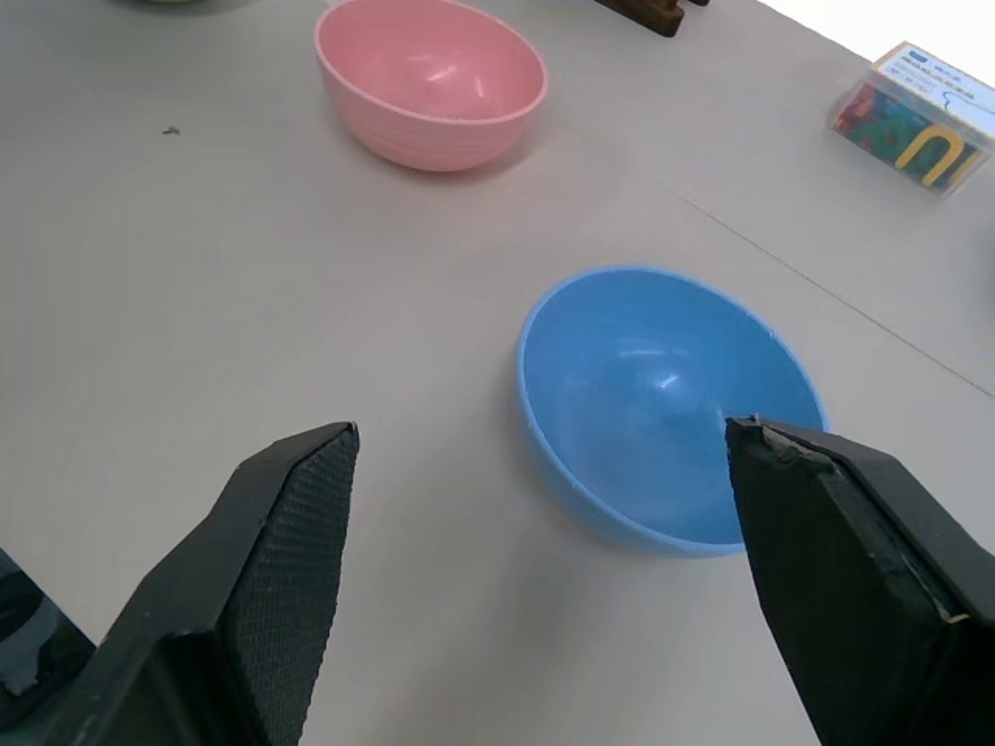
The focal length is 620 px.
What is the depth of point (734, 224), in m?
0.416
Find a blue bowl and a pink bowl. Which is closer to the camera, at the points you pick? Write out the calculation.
Blue bowl: at (638, 358), depth: about 29.8 cm
Pink bowl: at (432, 84), depth: about 40.6 cm
Compare the depths: 29.8 < 40.6
Closer: blue bowl
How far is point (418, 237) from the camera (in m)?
0.334
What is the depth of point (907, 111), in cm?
49.3
